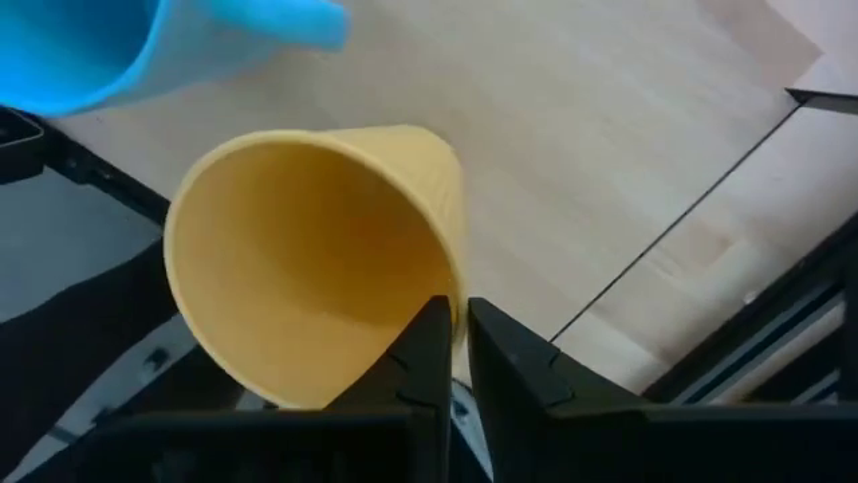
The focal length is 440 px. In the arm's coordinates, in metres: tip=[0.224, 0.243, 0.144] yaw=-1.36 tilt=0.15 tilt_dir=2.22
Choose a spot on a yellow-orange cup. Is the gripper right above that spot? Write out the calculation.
Yellow-orange cup: at (309, 255)
Spot straight below the gripper: (481, 173)
Offset right in the image ~ -0.063 m
Offset up in the image ~ -0.012 m
Image right, in the arm's axes = (cos(yaw), sin(yaw)) = (cos(-1.36), sin(-1.36)) = (0.209, -0.978)
Image up, in the arm's axes = (-sin(yaw), cos(yaw)) = (0.978, 0.209)
Move = offset right * image right + offset up * image up = -0.063 * (0.209, -0.978) + (-0.012) * (0.978, 0.209) = (-0.025, 0.059) m
Goal = tip + move = (0.224, 0.243) + (-0.025, 0.059) = (0.199, 0.302) m
Distance to move = sqrt((-0.025)**2 + 0.059**2) = 0.064 m
Lined up (within 0.02 m)? 0.064 >= 0.02, so no
